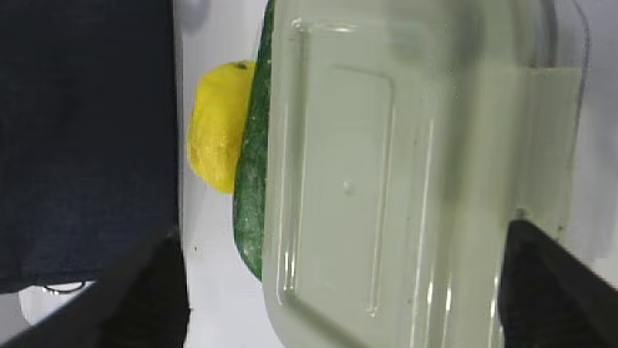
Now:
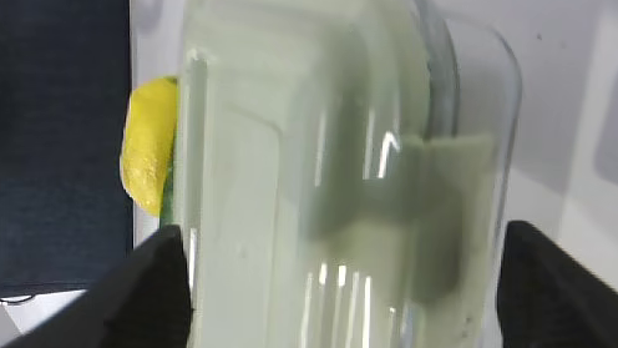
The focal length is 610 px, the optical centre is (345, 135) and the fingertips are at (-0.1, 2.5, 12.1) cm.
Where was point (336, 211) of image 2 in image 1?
[452, 138]
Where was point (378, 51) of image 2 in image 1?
[491, 1]
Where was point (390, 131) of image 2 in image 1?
[504, 65]
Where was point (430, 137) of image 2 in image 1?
[536, 67]
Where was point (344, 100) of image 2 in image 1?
[458, 44]
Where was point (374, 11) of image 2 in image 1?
out of view
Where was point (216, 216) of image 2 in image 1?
[318, 161]
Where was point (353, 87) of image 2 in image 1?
[466, 33]
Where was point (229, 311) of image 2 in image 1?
[338, 242]
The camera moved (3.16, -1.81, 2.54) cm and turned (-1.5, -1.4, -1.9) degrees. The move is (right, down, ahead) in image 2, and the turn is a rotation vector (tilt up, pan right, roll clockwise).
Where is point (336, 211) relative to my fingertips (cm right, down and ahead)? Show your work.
Match in image 1: (452, 138)
Lens distortion: small
Corrected for the turn = (452, 138) rotated by (1.5, 1.4, 1.9) degrees = (468, 126)
Shift in x = 468 - 336 = 132 px
Pixels from centre = 468 - 345 = 123 px
Depth = (focal length × move right - pixels from centre × move ahead) / shift = (610 × 3.16 - 123 × 2.54) / 132 = (1927.6 - 312.42) / 132 = 1615.18 / 132 = 12.2 cm
Right of the camera = (x - centre x) × depth / focal length = (336 - 345) × 12.2 / 610 = -0.2 cm
Down from the camera = (y - centre y) × depth / focal length = (211 - 135) × 12.2 / 610 = 1.5 cm
Offset = (right, down, depth) - fingertips = (-0.2, 1.5, 12.2) - (-0.1, 2.5, 12.1) = (-0.1, -1.0, 0.1) cm
Is that point where the fingertips would close? maybe
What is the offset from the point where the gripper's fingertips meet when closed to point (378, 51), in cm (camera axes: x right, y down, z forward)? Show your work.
Match in image 1: (491, 1)
Lens distortion: small
Corrected for the turn = (491, 1) rotated by (1.5, 1.4, 1.9) degrees = (512, -12)
Shift in x = 512 - 378 = 134 px
Pixels from centre = 512 - 345 = 167 px
Depth = (focal length × move right - pixels from centre × move ahead) / shift = (610 × 3.16 - 167 × 2.54) / 134 = (1927.6 - 424.18) / 134 = 1503.42 / 134 = 11.2 cm
Right of the camera = (x - centre x) × depth / focal length = (378 - 345) × 11.2 / 610 = 0.6 cm
Down from the camera = (y - centre y) × depth / focal length = (51 - 135) × 11.2 / 610 = -1.5 cm
Offset = (right, down, depth) - fingertips = (0.6, -1.5, 11.2) - (-0.1, 2.5, 12.1) = (0.7, -4.0, -0.9) cm
Is that point where the fingertips would close? no
